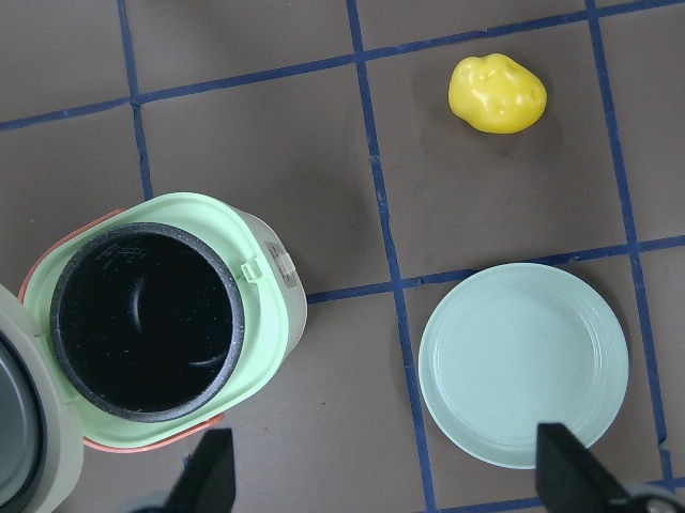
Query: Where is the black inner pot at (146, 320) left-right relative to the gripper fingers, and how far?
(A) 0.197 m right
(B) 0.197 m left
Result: (B) 0.197 m left
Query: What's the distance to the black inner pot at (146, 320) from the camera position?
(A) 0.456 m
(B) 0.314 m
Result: (A) 0.456 m
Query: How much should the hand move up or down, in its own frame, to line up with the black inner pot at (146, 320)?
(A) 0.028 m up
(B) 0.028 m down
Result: (B) 0.028 m down
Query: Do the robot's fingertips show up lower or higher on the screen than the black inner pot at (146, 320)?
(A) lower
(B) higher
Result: (A) lower
